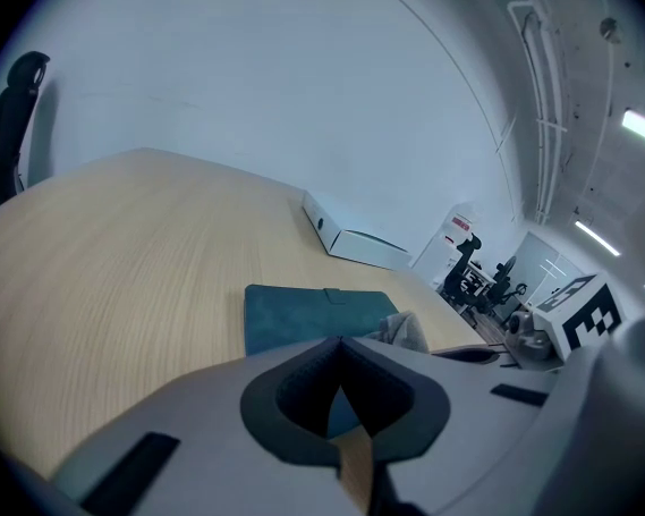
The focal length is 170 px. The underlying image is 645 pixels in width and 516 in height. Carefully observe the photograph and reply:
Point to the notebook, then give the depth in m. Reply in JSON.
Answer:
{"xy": [306, 311], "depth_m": 0.179}

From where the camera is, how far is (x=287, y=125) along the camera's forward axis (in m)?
0.691

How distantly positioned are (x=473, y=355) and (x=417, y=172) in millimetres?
1329

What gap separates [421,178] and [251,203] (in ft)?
4.137

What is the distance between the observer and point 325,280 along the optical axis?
0.902ft

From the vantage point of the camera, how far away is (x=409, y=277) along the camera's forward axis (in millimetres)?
446

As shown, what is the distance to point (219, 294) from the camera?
0.172 meters

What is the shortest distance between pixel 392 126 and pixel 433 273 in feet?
4.709

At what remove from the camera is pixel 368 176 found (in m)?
0.985

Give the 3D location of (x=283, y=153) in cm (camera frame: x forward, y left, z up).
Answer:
(76.7, 19.9, 51.7)

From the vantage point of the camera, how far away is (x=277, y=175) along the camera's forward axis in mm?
816

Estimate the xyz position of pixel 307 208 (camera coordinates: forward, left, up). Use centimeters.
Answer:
(51.6, 4.7, 15.4)

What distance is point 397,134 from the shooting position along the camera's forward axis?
867mm

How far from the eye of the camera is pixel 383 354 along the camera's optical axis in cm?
7.9

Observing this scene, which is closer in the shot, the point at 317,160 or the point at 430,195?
the point at 317,160

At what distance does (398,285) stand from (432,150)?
1253 mm

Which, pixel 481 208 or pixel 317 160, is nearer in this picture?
pixel 317 160

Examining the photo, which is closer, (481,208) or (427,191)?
(427,191)
